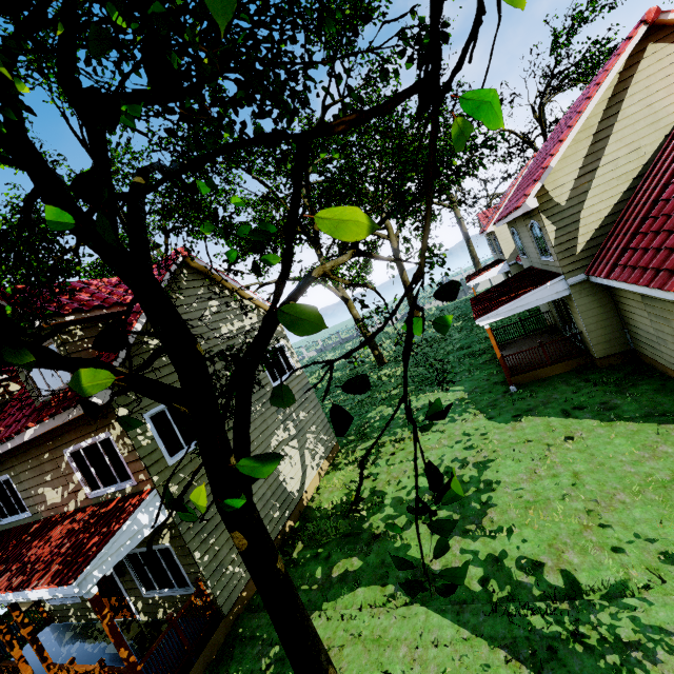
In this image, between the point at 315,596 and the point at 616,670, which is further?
the point at 315,596

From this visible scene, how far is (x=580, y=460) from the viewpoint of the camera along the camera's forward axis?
8.21m

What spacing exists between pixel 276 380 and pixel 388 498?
5.80m

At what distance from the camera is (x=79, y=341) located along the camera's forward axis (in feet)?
25.6

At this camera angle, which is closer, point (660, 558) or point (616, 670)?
point (616, 670)

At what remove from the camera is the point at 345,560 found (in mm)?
8484

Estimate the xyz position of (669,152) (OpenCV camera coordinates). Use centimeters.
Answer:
(927, -516, 941)

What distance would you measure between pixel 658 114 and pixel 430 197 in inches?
552

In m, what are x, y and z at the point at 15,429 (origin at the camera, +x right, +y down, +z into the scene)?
(-7.66, 2.19, 8.02)

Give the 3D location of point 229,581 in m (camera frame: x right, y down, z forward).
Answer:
(-2.67, 6.06, 8.34)

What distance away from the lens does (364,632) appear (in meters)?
6.45

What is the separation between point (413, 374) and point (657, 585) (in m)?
15.9

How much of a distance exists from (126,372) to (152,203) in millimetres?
28110

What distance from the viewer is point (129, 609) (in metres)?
9.41

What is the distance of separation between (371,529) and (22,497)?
10.0 meters

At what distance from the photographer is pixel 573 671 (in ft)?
15.1

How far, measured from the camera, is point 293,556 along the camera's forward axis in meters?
9.49

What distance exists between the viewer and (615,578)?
213 inches

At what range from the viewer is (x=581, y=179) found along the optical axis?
1083 centimetres

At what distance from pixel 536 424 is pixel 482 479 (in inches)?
110

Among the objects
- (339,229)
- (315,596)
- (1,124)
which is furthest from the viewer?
(315,596)

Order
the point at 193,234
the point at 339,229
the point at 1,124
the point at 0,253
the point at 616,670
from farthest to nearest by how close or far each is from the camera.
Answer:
the point at 193,234
the point at 0,253
the point at 616,670
the point at 1,124
the point at 339,229

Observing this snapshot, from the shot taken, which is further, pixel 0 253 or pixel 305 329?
pixel 0 253
